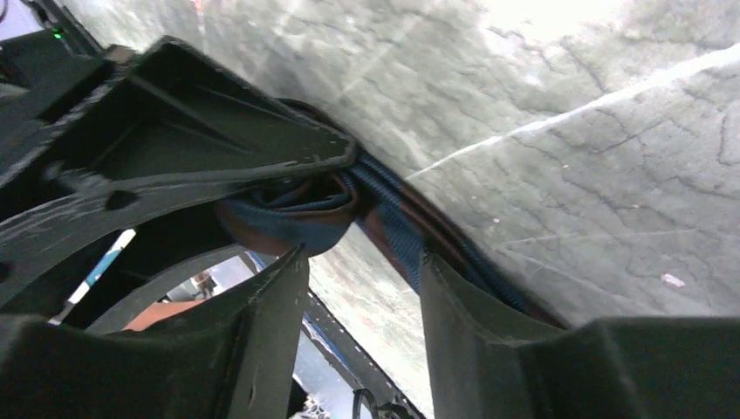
end effector to the fabric near (x=291, y=214) axial: 0.9cm
lateral correction for the fabric near (x=291, y=214): Left
